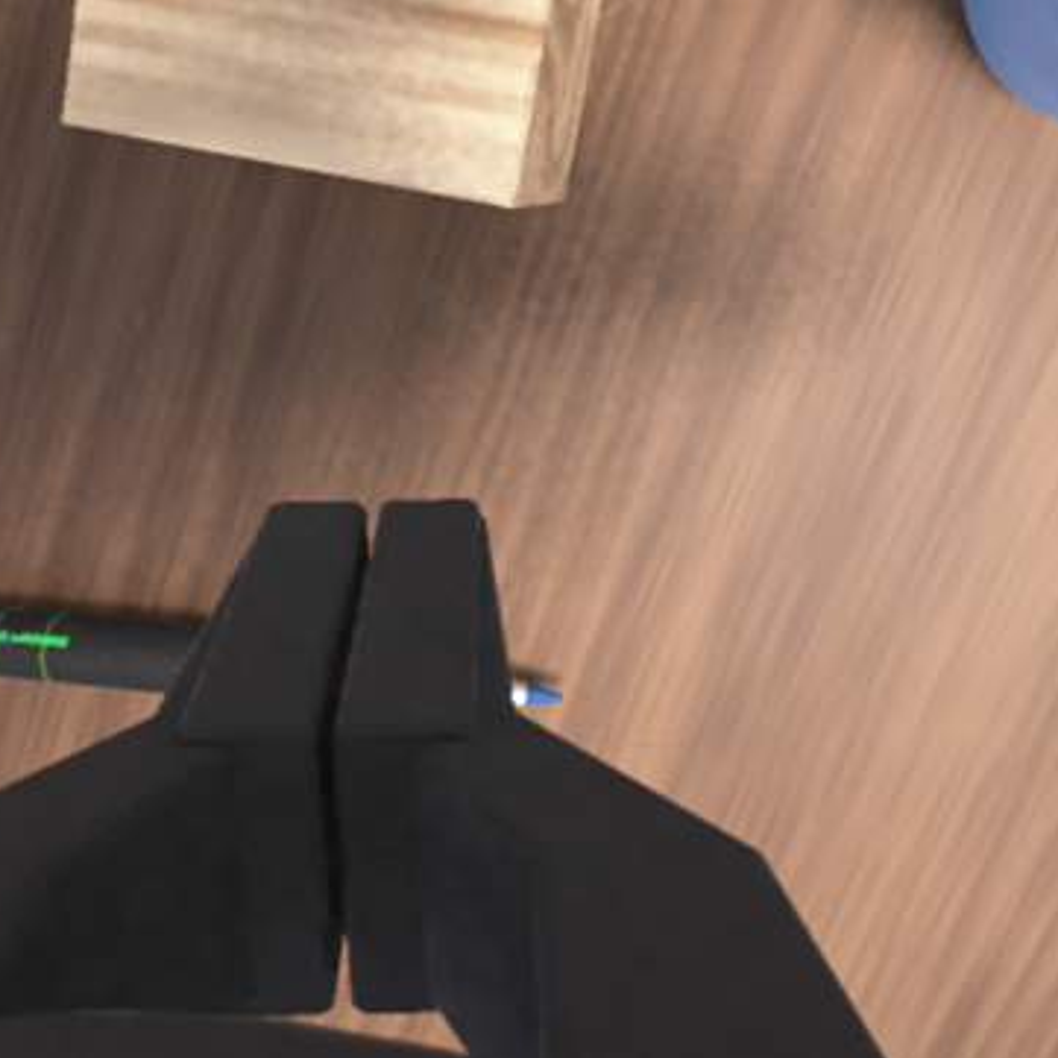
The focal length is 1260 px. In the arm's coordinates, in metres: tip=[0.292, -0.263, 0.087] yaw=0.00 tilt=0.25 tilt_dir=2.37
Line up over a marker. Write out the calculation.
Marker: at (13, 643)
Where the gripper would land: (564, 384)
Error right in the image ≈ -0.101 m
Error up in the image ≈ -0.047 m
Image right, in the arm's axes = (cos(yaw), sin(yaw)) = (cos(0.00), sin(0.00)) = (1.000, 0.000)
Image up, in the arm's axes = (-sin(yaw), cos(yaw)) = (0.000, 1.000)
Move = error right × image right + error up × image up = -0.101 × (1.000, 0.000) + (-0.047) × (0.000, 1.000) = (-0.101, -0.047) m
Goal = tip + move = (0.292, -0.263) + (-0.101, -0.047) = (0.191, -0.310) m
Length of the move = √((-0.101)² + (-0.047)²) = 0.111 m
Lined up to begin with (within 0.02 m)? 0.111 ≥ 0.02, so no
